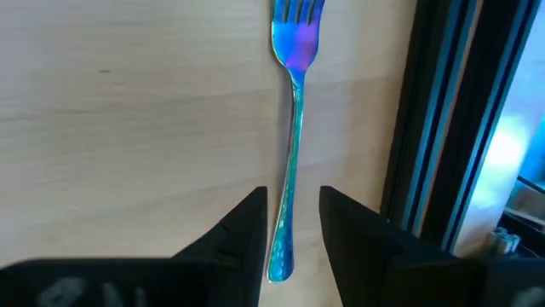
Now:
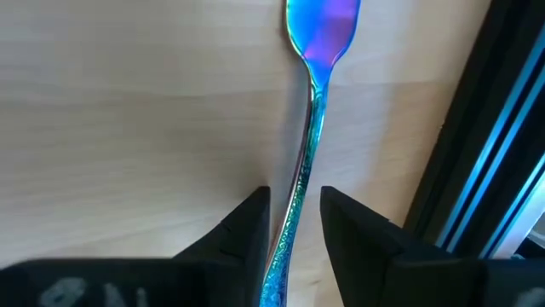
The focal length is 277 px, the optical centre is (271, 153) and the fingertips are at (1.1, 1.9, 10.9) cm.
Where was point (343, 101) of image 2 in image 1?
[316, 97]
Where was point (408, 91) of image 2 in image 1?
[365, 86]
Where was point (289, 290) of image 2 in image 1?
[295, 248]
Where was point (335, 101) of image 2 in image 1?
[311, 95]
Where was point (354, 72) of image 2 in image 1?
[322, 73]
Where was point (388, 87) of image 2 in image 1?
[349, 83]
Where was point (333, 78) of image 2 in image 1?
[307, 79]
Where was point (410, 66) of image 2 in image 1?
[362, 67]
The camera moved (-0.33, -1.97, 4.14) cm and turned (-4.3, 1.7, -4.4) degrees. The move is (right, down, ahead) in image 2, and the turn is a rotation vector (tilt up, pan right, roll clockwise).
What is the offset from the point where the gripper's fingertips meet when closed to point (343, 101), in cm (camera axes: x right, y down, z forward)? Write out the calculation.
Match in image 1: (316, 97)
Lens distortion: small
Without the rotation = (316, 97) rotated by (4.3, -1.7, 4.4) degrees = (313, 79)
Parallax in x = 313 - 343 = -30 px
Pixels from centre = 313 - 271 = 42 px
Depth = (focal length * move right - pixels from centre * move ahead) / parallax = (277 * (-0.33) - 42 * 4.14) / (-30) = (-91.41 - 173.88) / (-30) = -265.29 / (-30) = 8.8 cm
Right of the camera = (x - centre x) * depth / focal length = (343 - 271) * 8.8 / 277 = 2.3 cm
Down from the camera = (y - centre y) * depth / focal length = (101 - 153) * 8.8 / 277 = -1.7 cm
Offset = (right, down, depth) - fingertips = (2.3, -1.7, 8.8) - (1.1, 1.9, 10.9) = (1.2, -3.6, -2.1) cm
Between the fingers? no
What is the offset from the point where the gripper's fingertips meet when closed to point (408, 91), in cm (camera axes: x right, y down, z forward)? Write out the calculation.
Match in image 1: (365, 86)
Lens distortion: small
Without the rotation = (365, 86) rotated by (4.3, -1.7, 4.4) degrees = (363, 72)
Parallax in x = 363 - 408 = -45 px
Pixels from centre = 363 - 271 = 92 px
Depth = (focal length * move right - pixels from centre * move ahead) / parallax = (277 * (-0.33) - 92 * 4.14) / (-45) = (-91.41 - 380.88) / (-45) = -472.29 / (-45) = 10.5 cm
Right of the camera = (x - centre x) * depth / focal length = (408 - 271) * 10.5 / 277 = 5.2 cm
Down from the camera = (y - centre y) * depth / focal length = (91 - 153) * 10.5 / 277 = -2.4 cm
Offset = (right, down, depth) - fingertips = (5.2, -2.4, 10.5) - (1.1, 1.9, 10.9) = (4.1, -4.3, -0.4) cm
Between the fingers? no
